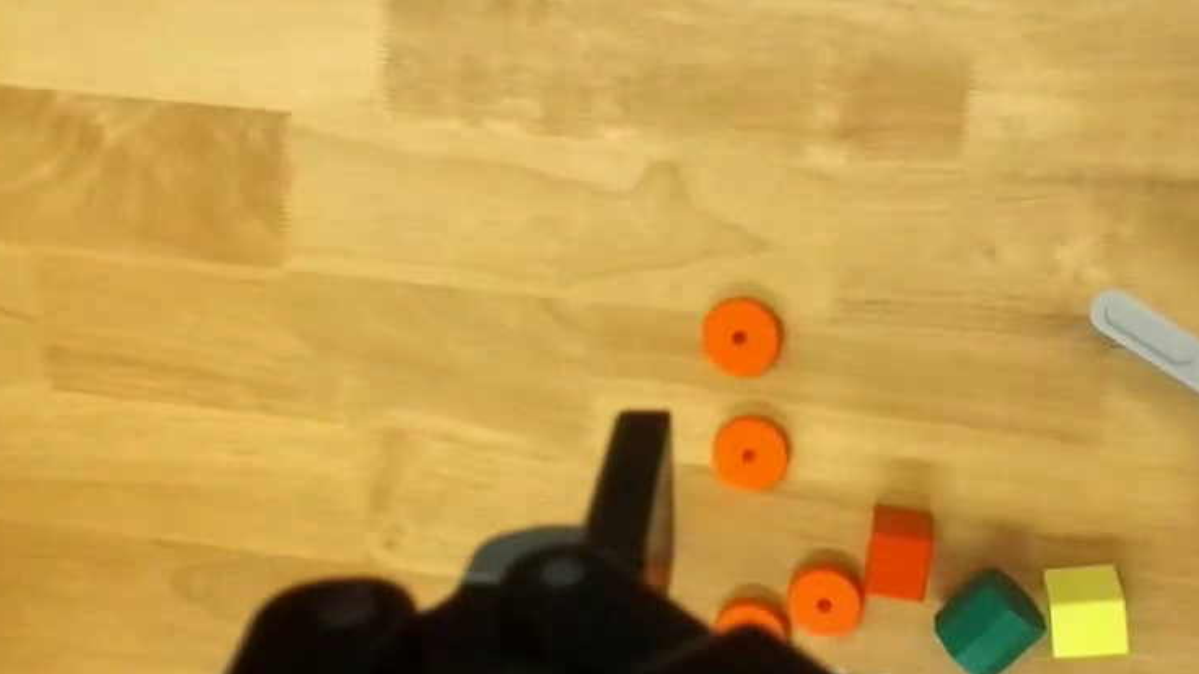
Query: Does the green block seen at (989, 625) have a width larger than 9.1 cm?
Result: No.
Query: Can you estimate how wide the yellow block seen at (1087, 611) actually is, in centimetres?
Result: Roughly 3.6 cm.
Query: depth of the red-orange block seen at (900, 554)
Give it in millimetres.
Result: Roughly 553 mm.
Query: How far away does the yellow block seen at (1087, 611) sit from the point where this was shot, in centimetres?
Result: Roughly 55.3 cm.
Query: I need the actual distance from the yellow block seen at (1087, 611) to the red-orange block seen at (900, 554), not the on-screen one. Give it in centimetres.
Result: Roughly 9.1 cm.
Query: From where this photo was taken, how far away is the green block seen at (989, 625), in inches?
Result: Roughly 21.6 in.
